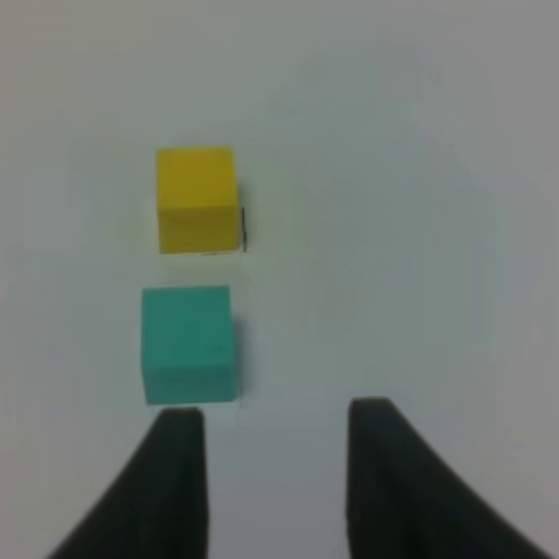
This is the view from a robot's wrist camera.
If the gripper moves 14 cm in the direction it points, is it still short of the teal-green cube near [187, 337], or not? Yes.
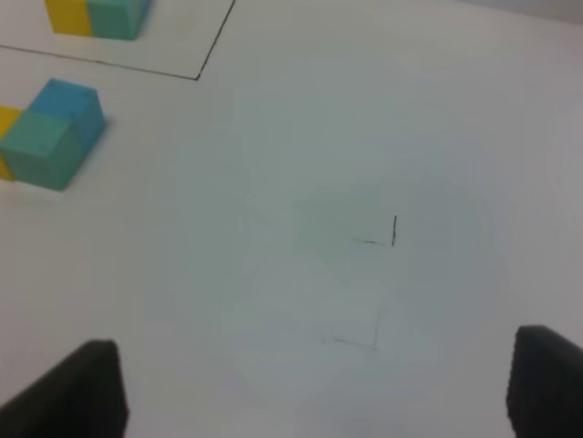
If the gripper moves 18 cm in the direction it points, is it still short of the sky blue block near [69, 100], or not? Yes.
